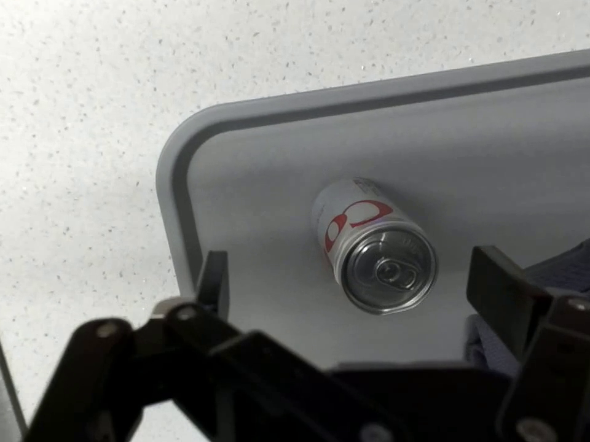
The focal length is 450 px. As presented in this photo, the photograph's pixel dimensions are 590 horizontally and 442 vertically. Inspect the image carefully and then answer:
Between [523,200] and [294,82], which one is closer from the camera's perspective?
[294,82]

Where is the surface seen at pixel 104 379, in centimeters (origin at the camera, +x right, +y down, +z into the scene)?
(-3.9, 3.3, 9.0)

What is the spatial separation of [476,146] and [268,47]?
16.9cm

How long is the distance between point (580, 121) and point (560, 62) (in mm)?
48

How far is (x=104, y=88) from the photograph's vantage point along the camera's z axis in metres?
0.297

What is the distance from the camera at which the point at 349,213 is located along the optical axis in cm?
26.6

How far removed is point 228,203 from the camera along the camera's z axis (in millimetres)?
335

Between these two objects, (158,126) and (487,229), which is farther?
(487,229)

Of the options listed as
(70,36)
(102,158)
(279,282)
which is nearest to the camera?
(70,36)

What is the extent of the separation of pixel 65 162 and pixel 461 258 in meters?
0.312

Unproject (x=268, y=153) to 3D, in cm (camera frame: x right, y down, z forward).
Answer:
(-1.9, -4.9, 32.6)

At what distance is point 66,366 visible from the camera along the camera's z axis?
93 mm

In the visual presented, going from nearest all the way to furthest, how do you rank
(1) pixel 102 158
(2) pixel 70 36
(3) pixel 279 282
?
(2) pixel 70 36 → (1) pixel 102 158 → (3) pixel 279 282

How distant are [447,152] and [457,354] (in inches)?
7.21

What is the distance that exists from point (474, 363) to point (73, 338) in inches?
15.06

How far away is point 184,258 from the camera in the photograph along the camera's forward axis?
33.9 centimetres

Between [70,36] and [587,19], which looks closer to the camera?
[70,36]

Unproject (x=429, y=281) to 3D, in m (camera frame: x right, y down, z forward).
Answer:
(0.071, 0.032, 0.247)

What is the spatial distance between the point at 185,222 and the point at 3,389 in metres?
0.215

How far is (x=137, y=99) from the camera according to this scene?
0.302 meters

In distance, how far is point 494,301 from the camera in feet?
0.490

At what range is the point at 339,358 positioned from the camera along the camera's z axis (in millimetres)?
395

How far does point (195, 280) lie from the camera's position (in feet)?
1.145
